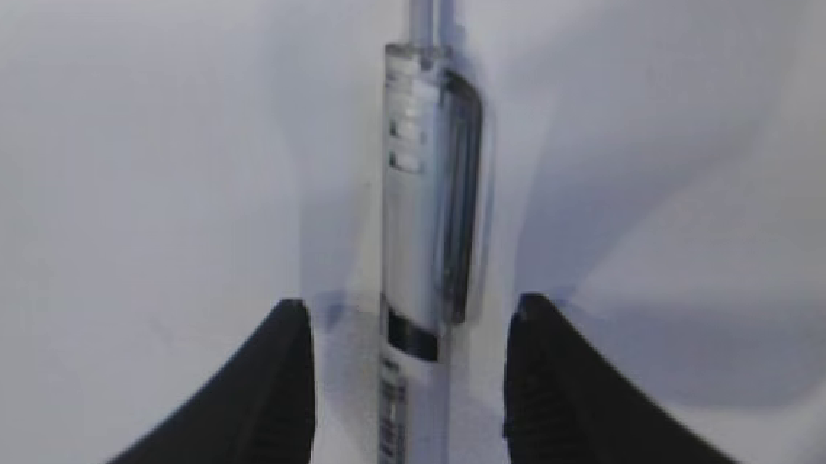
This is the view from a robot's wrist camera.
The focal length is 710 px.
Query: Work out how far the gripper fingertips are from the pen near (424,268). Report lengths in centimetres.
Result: 1 centimetre
